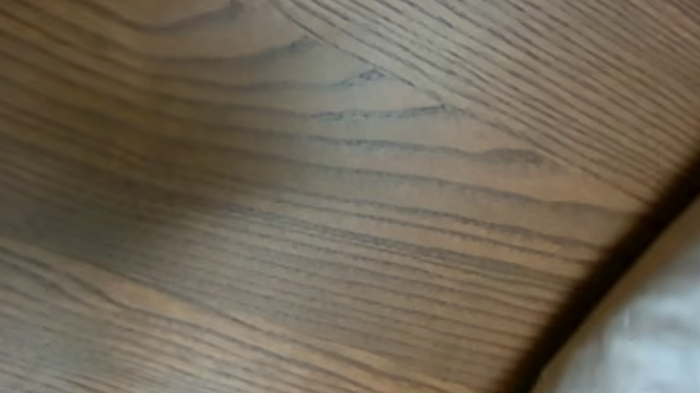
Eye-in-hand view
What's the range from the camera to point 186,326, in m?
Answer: about 0.272 metres
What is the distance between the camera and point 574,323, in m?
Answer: about 0.313 metres
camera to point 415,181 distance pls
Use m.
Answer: about 0.276 metres
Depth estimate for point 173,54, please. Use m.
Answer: about 0.243 metres
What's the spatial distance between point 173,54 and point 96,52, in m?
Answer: about 0.028 metres
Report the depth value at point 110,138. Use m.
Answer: about 0.246 metres
